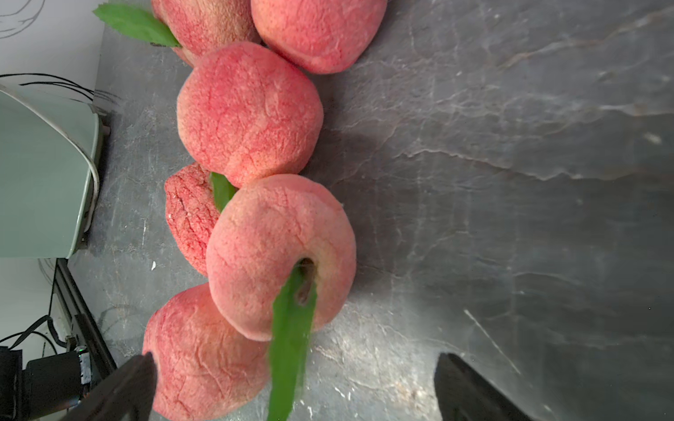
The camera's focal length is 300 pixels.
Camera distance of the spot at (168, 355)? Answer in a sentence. The range from the camera to the spot at (168, 355) is 0.138 m.
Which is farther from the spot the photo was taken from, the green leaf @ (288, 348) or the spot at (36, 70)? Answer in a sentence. Out of the green leaf @ (288, 348) and the spot at (36, 70), the one further from the camera is the spot at (36, 70).
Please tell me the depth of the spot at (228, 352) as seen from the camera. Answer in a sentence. The camera is separated from the spot at (228, 352) by 0.145 m.
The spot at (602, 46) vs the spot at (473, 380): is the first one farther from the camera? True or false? true
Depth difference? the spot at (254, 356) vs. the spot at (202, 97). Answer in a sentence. Along the optical axis, the spot at (254, 356) is offset behind the spot at (202, 97) by 0.027 m.
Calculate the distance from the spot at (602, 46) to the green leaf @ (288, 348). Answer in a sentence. The distance separating the spot at (602, 46) and the green leaf @ (288, 348) is roughly 0.140 m.
